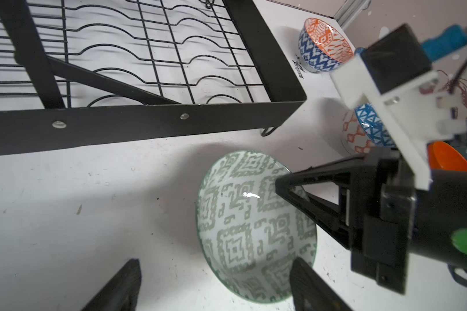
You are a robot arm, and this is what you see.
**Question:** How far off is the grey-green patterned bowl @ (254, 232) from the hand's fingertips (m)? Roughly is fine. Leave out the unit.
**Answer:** 0.13

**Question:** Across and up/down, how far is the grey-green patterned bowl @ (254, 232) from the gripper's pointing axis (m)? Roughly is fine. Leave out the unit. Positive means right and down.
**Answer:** 0.05, 0.07

